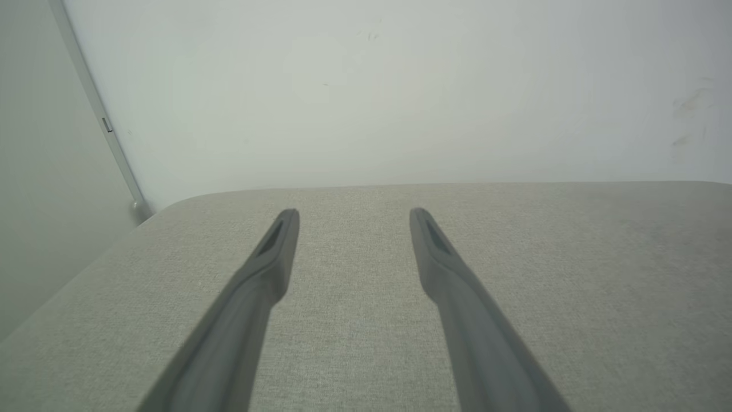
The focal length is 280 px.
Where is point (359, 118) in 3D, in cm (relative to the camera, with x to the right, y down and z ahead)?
(-1.3, -18.3, 65.5)

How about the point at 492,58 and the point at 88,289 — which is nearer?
the point at 88,289

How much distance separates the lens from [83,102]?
24.08 inches

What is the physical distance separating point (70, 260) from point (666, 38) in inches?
53.98

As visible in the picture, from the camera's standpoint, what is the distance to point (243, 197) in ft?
1.64

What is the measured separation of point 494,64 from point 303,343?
2.065ft

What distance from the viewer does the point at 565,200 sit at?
1.366ft

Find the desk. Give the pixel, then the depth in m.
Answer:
(600, 274), 0.278 m

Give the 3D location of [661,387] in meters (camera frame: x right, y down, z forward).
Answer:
(0.213, 0.138, 0.186)

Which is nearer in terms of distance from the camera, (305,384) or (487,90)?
(305,384)

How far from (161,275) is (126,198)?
0.59 meters

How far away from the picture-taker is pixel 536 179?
71.2 cm

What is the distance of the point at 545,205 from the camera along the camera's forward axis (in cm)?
40.6

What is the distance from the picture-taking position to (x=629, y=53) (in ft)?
1.85

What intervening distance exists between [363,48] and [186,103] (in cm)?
43.5

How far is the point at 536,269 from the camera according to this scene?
28.8 centimetres

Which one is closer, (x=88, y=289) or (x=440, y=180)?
(x=88, y=289)

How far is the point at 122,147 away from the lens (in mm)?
716
